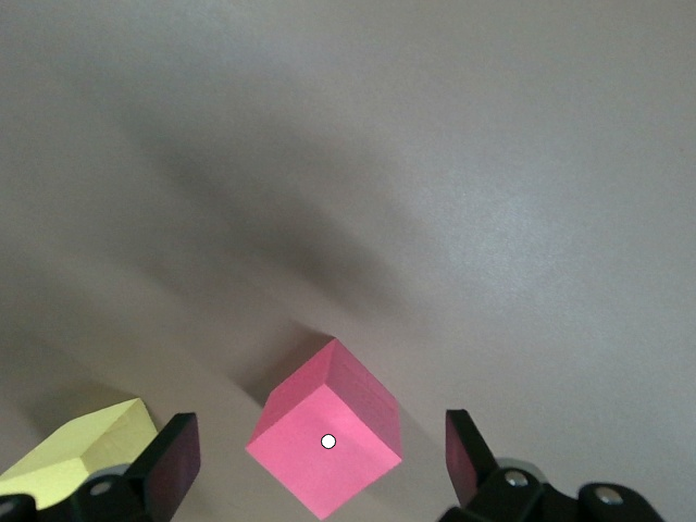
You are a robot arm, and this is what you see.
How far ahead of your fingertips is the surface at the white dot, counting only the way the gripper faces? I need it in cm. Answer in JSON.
{"estimate_cm": 4.9}

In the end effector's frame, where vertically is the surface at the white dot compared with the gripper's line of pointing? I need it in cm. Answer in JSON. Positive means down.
{"down_cm": 3.8}

